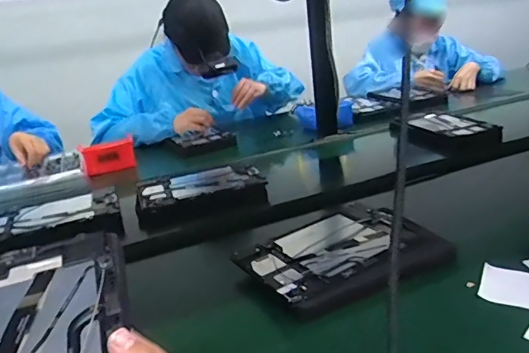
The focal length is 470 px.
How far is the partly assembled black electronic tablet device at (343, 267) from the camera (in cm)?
63.1
